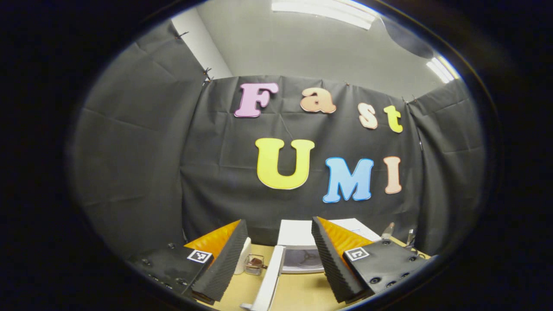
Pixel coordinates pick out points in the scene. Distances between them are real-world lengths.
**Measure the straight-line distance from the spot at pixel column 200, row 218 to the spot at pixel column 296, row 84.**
about 132.6 centimeters

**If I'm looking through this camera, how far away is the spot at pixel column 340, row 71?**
about 178.0 centimeters

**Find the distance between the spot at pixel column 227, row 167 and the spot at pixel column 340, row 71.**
about 249.2 centimeters

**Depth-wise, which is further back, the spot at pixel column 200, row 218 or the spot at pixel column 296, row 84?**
the spot at pixel column 296, row 84

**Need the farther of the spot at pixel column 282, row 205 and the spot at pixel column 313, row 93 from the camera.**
the spot at pixel column 313, row 93

